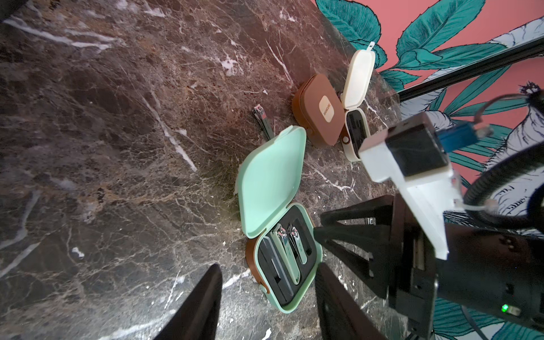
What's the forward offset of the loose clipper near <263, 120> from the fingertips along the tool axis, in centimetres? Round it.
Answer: 21
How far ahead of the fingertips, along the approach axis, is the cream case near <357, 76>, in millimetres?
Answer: 361
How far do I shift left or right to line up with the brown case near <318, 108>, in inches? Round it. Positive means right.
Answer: 3
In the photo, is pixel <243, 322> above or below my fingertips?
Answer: below
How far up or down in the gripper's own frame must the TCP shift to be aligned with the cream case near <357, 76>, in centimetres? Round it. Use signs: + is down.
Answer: -6
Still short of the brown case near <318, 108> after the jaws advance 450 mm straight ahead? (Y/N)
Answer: N
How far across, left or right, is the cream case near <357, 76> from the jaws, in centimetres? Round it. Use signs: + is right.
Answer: 19
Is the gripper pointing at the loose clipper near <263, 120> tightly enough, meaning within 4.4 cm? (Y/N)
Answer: Y
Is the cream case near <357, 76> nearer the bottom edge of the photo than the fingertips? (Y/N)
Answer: N
